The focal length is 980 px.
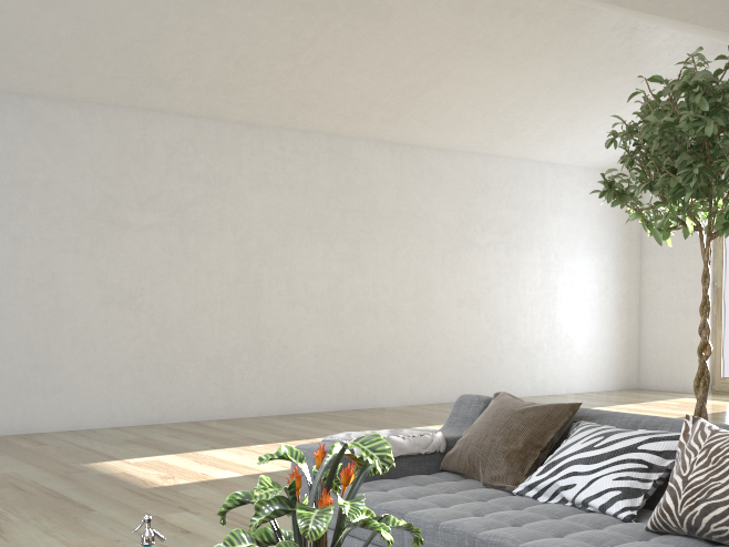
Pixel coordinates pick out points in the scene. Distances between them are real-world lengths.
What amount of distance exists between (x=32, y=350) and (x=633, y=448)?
6283 mm

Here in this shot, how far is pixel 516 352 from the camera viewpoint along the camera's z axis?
11.4m

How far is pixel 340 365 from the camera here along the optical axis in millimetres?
9969

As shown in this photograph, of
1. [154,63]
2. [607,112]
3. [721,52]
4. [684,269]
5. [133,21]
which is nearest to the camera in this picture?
[133,21]

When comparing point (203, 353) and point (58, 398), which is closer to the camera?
point (58, 398)

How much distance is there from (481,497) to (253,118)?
6.58 meters

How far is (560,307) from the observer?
38.7ft

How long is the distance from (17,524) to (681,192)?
346 cm

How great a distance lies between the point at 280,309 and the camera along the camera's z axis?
9601mm

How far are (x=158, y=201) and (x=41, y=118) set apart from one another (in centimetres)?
118

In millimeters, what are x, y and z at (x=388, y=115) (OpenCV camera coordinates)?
(241, -1542, 9869)

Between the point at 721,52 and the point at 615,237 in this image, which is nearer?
the point at 721,52

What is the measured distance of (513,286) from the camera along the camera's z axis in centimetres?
1135

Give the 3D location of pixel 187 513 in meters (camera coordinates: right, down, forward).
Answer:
(-0.91, 1.23, 5.02)

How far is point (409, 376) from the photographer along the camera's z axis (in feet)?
34.3

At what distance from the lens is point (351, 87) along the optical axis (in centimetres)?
922

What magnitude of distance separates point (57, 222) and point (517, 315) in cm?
534

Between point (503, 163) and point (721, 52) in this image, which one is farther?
point (503, 163)

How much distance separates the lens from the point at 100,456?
695 cm

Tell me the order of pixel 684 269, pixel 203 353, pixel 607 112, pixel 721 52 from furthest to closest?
pixel 684 269, pixel 607 112, pixel 721 52, pixel 203 353

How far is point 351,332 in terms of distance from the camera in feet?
33.0

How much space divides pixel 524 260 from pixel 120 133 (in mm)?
4924

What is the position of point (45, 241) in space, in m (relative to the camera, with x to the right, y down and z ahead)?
(-2.64, -0.26, 8.36)
